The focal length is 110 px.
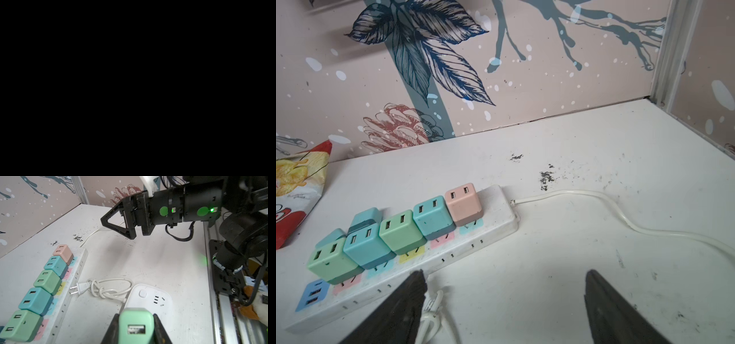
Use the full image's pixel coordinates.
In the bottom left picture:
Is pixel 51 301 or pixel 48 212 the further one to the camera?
pixel 48 212

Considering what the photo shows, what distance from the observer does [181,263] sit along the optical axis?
0.336 meters

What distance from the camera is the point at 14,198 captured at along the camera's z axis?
44.3cm

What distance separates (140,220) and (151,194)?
0.149 ft

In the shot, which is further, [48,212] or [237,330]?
[48,212]

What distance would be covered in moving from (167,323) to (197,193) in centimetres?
23.7

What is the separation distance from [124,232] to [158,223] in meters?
0.067

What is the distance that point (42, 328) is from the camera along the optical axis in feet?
0.724

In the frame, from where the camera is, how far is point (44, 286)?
23.5 centimetres

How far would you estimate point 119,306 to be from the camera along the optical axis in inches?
10.56

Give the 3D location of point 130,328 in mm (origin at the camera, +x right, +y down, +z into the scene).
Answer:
(-3, 43, 75)

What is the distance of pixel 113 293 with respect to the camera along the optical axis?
0.958ft

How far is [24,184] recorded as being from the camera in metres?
0.460

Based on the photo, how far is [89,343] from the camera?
226mm

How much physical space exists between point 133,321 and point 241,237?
0.877 feet

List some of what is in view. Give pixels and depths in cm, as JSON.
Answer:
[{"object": "green plug", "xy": [135, 323], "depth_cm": 7.5}, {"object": "white socket block", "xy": [150, 296], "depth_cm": 24.8}]

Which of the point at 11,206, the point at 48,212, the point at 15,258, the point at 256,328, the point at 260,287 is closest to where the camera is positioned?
the point at 256,328

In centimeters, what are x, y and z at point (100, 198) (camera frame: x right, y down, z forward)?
(-21.1, -36.4, 67.9)
